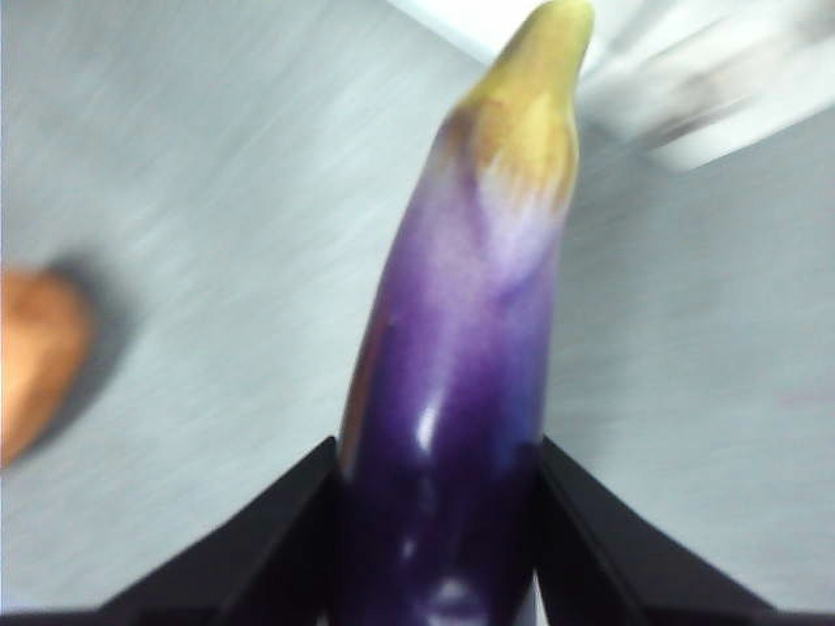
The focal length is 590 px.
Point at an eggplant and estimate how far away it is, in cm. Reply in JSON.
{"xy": [457, 393], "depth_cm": 8.5}
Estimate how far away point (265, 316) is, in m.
0.264
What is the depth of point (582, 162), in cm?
28.2
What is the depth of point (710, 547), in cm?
28.3
